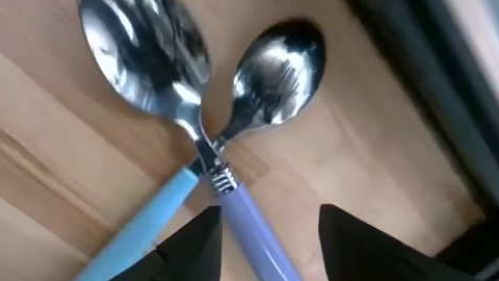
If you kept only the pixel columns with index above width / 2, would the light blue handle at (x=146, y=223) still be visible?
No.
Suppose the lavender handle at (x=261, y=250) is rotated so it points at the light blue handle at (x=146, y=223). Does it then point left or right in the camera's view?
Left.
